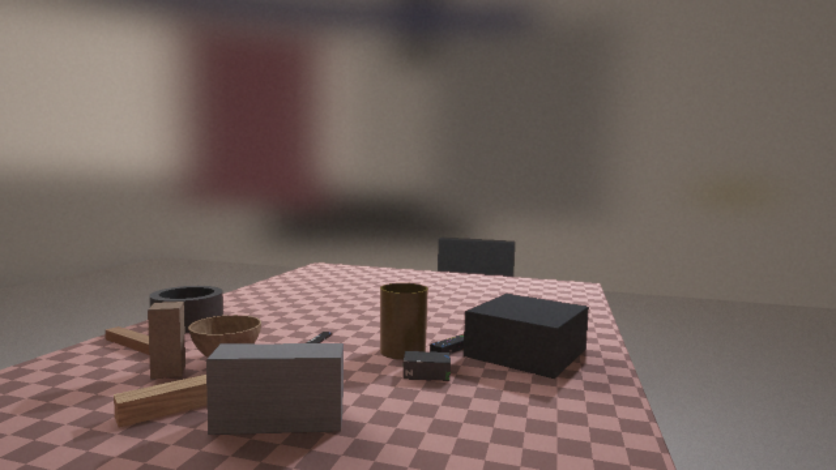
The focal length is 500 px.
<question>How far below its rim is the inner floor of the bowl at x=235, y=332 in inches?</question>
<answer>1.4 inches</answer>
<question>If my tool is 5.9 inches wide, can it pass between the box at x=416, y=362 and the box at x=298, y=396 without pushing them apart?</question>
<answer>No</answer>
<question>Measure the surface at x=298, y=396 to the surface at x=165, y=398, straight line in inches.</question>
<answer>5.3 inches</answer>
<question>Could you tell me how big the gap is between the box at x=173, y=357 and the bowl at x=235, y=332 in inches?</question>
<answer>0.2 inches</answer>
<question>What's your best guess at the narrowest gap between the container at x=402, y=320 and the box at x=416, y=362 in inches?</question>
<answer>1.1 inches</answer>
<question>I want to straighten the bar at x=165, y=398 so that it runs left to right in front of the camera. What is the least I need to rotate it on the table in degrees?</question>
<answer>38 deg</answer>
